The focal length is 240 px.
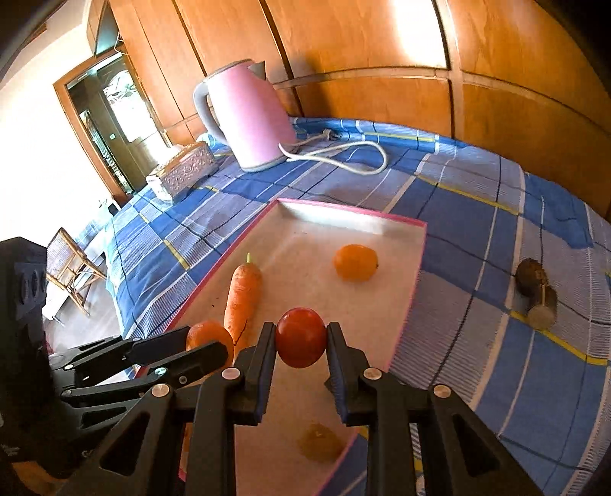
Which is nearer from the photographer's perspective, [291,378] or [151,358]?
[151,358]

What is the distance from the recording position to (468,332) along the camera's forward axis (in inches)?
6.05

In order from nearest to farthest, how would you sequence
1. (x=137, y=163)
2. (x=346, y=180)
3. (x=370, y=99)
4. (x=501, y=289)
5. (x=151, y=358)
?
(x=151, y=358) < (x=501, y=289) < (x=346, y=180) < (x=370, y=99) < (x=137, y=163)

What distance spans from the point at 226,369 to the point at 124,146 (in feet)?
14.054

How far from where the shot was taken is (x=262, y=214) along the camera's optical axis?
0.277 metres

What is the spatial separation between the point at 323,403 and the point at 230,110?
476 mm

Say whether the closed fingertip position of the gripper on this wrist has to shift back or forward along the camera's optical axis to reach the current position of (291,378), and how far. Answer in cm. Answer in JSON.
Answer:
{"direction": "forward", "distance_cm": 4.1}

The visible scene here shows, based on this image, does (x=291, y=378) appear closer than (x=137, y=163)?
Yes

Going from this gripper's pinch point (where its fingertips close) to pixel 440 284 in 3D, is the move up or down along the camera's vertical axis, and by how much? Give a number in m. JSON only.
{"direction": "up", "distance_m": 0.019}

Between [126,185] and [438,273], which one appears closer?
[438,273]

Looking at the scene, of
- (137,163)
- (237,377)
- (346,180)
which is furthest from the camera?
(137,163)

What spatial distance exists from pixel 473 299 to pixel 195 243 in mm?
362

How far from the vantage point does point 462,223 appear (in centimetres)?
22.7

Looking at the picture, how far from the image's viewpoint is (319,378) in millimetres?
165

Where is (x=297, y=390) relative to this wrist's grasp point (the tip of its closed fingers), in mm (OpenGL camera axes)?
(-3, -59, -33)

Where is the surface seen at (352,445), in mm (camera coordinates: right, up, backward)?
(37, -125, -125)

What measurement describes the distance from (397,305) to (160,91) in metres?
1.371

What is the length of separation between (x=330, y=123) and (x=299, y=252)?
377 mm

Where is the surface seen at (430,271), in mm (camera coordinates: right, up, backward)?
(126, -5, -202)

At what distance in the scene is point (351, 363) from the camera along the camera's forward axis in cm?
8.5

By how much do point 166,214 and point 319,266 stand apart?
1.393 ft

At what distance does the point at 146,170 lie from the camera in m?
3.093

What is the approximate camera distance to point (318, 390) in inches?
6.25

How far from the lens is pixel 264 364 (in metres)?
0.087

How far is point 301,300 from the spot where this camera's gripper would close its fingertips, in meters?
0.088

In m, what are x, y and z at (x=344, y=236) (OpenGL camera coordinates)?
(0.049, 0.033, -0.256)

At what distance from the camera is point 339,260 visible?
0.206 m
